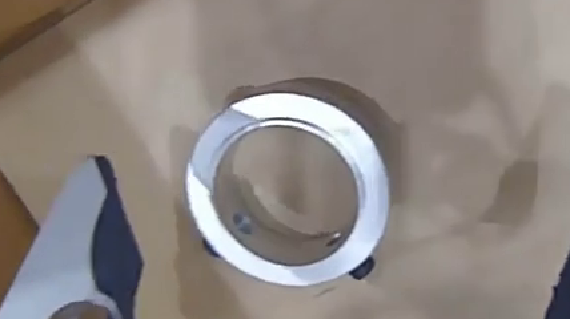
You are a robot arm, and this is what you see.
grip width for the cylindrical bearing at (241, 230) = 4.8cm
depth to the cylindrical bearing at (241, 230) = 15.7cm
